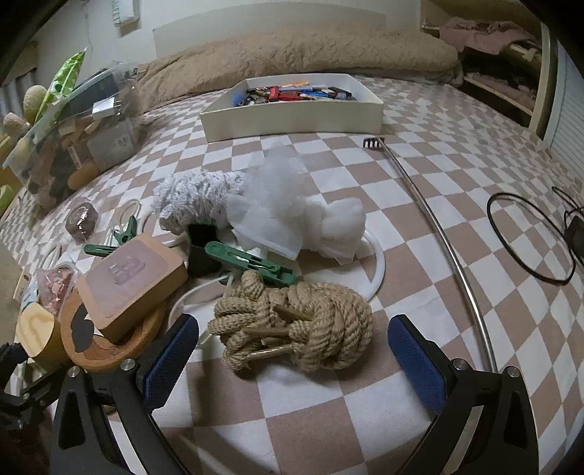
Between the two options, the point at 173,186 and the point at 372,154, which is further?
the point at 372,154

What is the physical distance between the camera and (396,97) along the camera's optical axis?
0.436 meters

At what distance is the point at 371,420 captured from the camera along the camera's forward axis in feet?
0.268

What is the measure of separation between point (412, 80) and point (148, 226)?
1.010 m

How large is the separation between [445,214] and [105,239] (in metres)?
0.337

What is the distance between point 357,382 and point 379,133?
315 mm

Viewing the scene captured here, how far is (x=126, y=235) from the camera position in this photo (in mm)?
166

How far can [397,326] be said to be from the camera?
0.314 ft

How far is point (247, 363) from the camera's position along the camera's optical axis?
9.6cm

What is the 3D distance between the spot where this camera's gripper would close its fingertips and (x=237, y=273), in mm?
43

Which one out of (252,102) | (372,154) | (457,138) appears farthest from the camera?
(252,102)

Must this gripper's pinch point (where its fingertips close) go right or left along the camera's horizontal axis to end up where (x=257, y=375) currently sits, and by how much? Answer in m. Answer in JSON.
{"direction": "left", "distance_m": 0.020}

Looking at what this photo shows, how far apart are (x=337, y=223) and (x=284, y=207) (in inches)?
1.20

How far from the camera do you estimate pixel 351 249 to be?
0.433 ft

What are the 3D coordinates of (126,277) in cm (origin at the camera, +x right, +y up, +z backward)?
(-10.8, -1.7, -11.4)

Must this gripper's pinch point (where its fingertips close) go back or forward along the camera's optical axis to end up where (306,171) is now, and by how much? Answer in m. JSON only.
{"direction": "forward", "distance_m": 0.090}

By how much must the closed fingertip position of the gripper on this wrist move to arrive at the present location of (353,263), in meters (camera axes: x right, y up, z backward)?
(0.038, 0.028, -0.013)

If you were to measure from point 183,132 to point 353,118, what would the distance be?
0.313m

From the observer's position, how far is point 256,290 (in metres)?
0.099

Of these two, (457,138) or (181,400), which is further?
(457,138)

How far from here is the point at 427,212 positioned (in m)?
0.152

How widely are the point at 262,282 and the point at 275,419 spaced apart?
6.9 cm

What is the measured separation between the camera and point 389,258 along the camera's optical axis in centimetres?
14.3

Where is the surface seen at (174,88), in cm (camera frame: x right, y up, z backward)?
(-44.1, 60.0, -58.2)

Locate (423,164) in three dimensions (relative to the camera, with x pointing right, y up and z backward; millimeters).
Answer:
(152, 102, -220)

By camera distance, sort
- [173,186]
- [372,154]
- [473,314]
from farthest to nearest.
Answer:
[372,154]
[173,186]
[473,314]

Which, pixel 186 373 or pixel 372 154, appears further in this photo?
pixel 372 154
